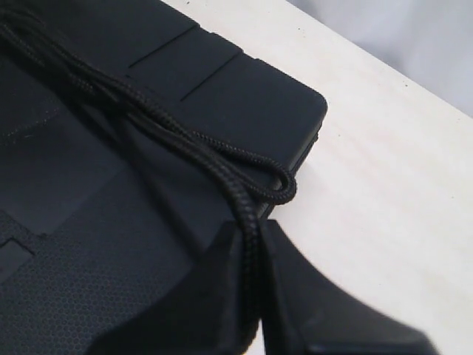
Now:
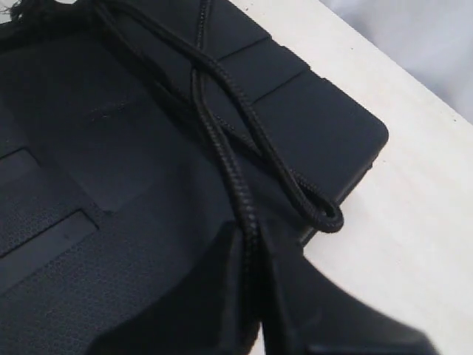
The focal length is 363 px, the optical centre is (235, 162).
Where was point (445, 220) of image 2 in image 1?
[404, 185]
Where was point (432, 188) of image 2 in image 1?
[390, 156]
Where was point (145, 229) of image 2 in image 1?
[85, 247]
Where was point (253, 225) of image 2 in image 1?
on the gripper
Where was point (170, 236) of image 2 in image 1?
[112, 250]
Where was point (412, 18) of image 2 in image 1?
out of view
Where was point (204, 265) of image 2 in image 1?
on the gripper
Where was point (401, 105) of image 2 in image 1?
[352, 78]
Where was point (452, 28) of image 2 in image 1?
out of view
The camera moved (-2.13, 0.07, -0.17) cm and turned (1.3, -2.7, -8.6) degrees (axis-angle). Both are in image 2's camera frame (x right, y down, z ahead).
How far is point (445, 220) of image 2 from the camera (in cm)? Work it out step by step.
Match in image 1: (404, 185)
Lens distortion: small
Without the rotation = (404, 185) rotated by (-1.3, 2.7, 8.6) degrees = (420, 221)
Disparity in x = 420 - 445 = -25 px
Pixels from centre = 420 - 235 = 185 px
Depth = (focal length × move right - pixels from centre × move ahead) / disparity = (363 × (-2.13) - 185 × (-0.17)) / (-25) = (-773.19 - (-31.45)) / (-25) = -741.74 / (-25) = 29.7 cm
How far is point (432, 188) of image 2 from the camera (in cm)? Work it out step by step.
Match in image 1: (390, 156)
Lens distortion: small
Without the rotation = (390, 156) rotated by (-1.3, 2.7, 8.6) degrees = (409, 189)
Disparity in x = 409 - 432 = -23 px
Pixels from centre = 409 - 235 = 174 px
Depth = (focal length × move right - pixels from centre × move ahead) / disparity = (363 × (-2.13) - 174 × (-0.17)) / (-23) = (-773.19 - (-29.58)) / (-23) = -743.61 / (-23) = 32.3 cm
